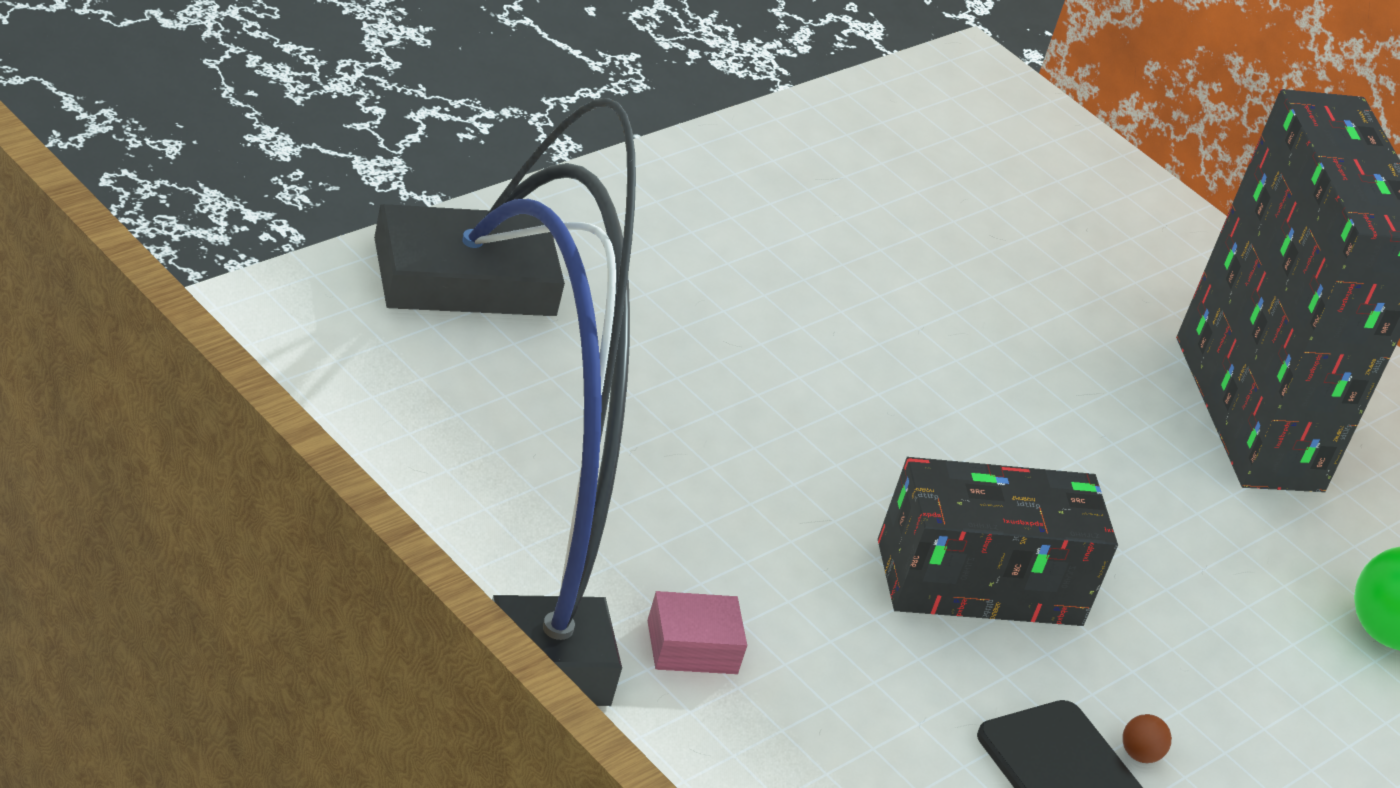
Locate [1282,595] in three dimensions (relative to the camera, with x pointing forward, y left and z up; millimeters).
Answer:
(1861, -376, -130)

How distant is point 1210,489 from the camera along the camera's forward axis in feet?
6.327

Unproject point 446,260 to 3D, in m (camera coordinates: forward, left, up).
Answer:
(1.882, 0.165, 0.087)

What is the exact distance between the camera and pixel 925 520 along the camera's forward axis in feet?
5.666

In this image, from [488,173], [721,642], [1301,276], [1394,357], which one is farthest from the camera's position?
[488,173]

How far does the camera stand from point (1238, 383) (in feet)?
6.398

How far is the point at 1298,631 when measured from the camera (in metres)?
1.837

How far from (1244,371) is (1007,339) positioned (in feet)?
0.549

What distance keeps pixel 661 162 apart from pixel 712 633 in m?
0.502

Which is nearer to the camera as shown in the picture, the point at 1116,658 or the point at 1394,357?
the point at 1116,658

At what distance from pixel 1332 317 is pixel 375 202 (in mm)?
1395

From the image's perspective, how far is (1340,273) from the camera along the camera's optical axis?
5.973ft

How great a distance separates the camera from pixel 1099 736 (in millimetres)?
1711

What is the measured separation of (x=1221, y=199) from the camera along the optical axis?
2.357 metres

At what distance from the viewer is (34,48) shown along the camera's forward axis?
3090 millimetres

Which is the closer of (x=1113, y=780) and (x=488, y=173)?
(x=1113, y=780)

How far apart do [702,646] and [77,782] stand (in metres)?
0.362
